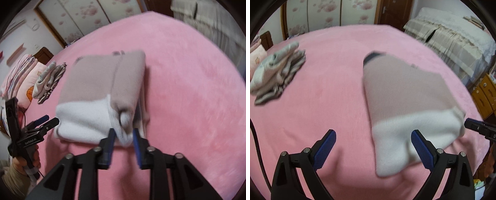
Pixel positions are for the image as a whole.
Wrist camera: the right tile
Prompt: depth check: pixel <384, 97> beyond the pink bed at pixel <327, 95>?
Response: no

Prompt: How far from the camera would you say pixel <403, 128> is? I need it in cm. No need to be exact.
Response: Close to 12 cm.

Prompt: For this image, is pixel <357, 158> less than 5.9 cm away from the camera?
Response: no

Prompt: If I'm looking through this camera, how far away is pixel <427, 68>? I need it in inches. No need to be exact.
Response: The depth is 13 in.

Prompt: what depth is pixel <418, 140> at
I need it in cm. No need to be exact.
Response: 9 cm from the camera.

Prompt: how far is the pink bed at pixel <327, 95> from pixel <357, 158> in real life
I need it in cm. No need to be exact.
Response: Looks like 16 cm.

